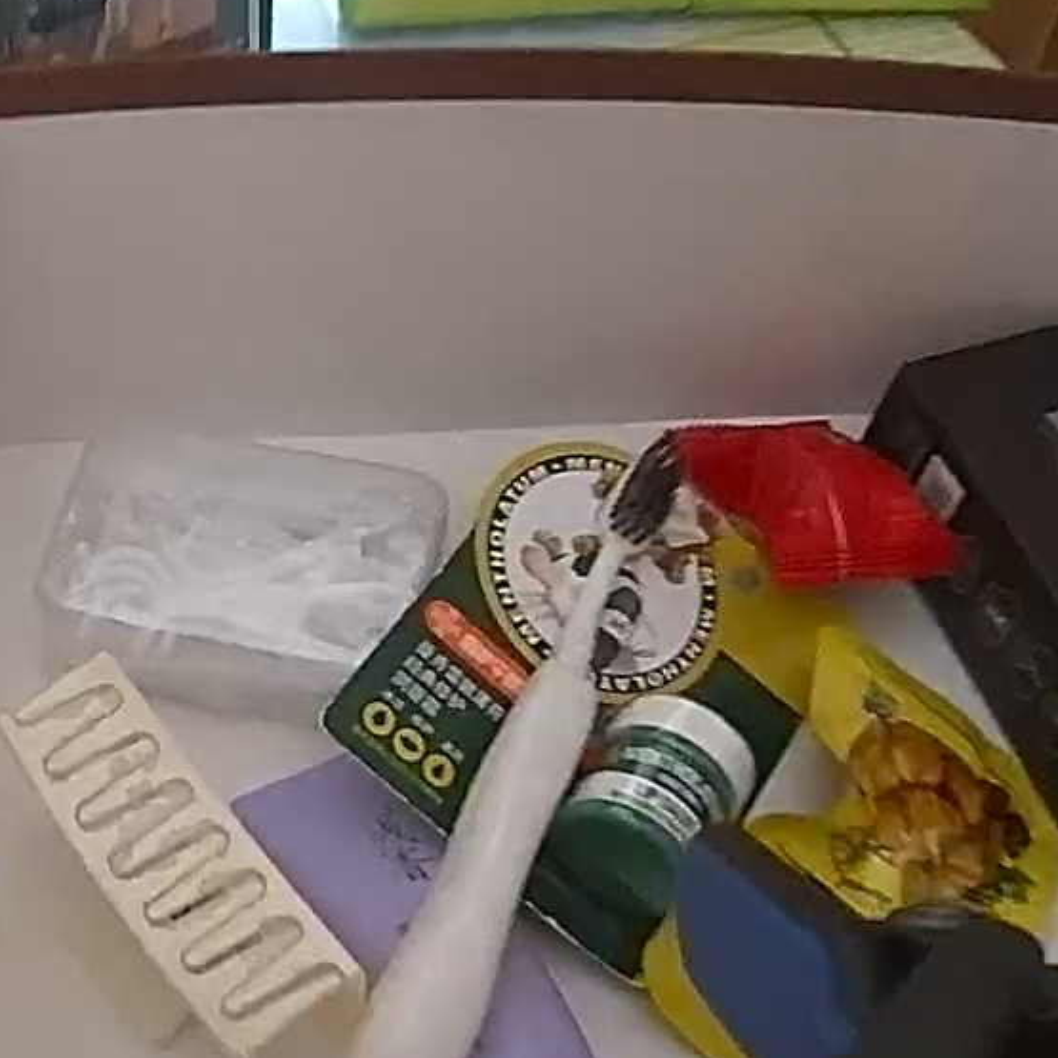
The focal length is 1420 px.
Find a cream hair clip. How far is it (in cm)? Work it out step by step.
Location: (180, 879)
Edges: (112, 911), (235, 814)
Size in the image = sqrt((235 - 112)^2 + (911 - 814)^2) = 157 px
Real size ≈ 2.9 cm
Distance = focal length * real size / size in the image = 1420 * 2.9 / 157 = 26.2 cm
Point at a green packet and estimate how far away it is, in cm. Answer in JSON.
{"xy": [475, 660], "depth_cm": 30.2}
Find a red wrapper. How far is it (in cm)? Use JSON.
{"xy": [818, 508], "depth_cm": 31.9}
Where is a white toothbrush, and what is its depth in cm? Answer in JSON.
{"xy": [513, 793], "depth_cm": 26.6}
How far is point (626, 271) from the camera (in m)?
0.328
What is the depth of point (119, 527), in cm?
32.1
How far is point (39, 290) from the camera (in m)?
0.321
